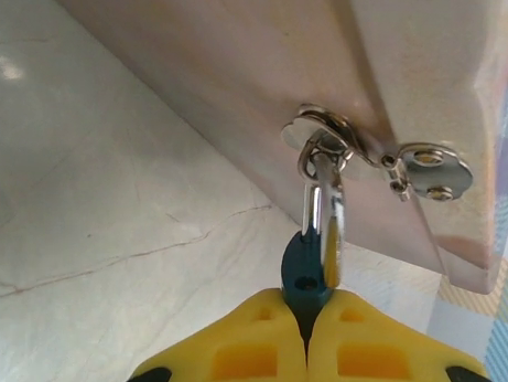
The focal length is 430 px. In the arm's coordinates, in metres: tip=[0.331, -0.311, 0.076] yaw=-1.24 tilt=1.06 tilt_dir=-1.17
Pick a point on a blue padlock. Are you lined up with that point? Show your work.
Blue padlock: at (307, 272)
Spot straight below the gripper: (128, 247)
Offset right in the picture ≈ -0.002 m
Offset up in the picture ≈ 0.015 m (measured parallel to the ground, though from here the point appears below the landing spot)
Picture right, in the arm's axes = (cos(yaw), sin(yaw)) = (cos(-1.24), sin(-1.24)) = (0.325, -0.946)
Picture up, in the arm's axes = (-sin(yaw), cos(yaw)) = (0.946, 0.325)
Move = offset right * picture right + offset up * picture up = -0.002 * (0.325, -0.946) + 0.015 * (0.946, 0.325) = (0.014, 0.007) m
Goal = tip + move = (0.331, -0.311) + (0.014, 0.007) = (0.345, -0.304) m
Distance to move = sqrt(0.014^2 + 0.007^2) = 0.016 m
Lined up (within 0.02 m)? 0.016 < 0.02, so yes
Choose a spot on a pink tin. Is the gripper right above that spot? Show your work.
Pink tin: at (234, 11)
Spot straight below the gripper: (128, 247)
Offset right in the picture ≈ -0.012 m (measured parallel to the ground, though from here the point appears right of the landing spot)
Offset up in the picture ≈ 0.063 m
Picture right, in the arm's axes = (cos(yaw), sin(yaw)) = (cos(-1.24), sin(-1.24)) = (0.325, -0.946)
Picture up, in the arm's axes = (-sin(yaw), cos(yaw)) = (0.946, 0.325)
Move = offset right * picture right + offset up * picture up = -0.012 * (0.325, -0.946) + 0.063 * (0.946, 0.325) = (0.056, 0.032) m
Goal = tip + move = (0.331, -0.311) + (0.056, 0.032) = (0.387, -0.279) m
Distance to move = sqrt(0.056^2 + 0.032^2) = 0.064 m
Lined up (within 0.02 m)? 0.064 >= 0.02, so no
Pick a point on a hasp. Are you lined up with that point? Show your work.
Hasp: at (326, 134)
Spot straight below the gripper: (128, 247)
Offset right in the picture ≈ 0.003 m
Offset up in the picture ≈ 0.041 m
Picture right, in the arm's axes = (cos(yaw), sin(yaw)) = (cos(-1.24), sin(-1.24)) = (0.325, -0.946)
Picture up, in the arm's axes = (-sin(yaw), cos(yaw)) = (0.946, 0.325)
Move = offset right * picture right + offset up * picture up = 0.003 * (0.325, -0.946) + 0.041 * (0.946, 0.325) = (0.040, 0.010) m
Goal = tip + move = (0.331, -0.311) + (0.040, 0.010) = (0.371, -0.301) m
Distance to move = sqrt(0.040^2 + 0.010^2) = 0.041 m
Lined up (within 0.02 m)? 0.041 >= 0.02, so no
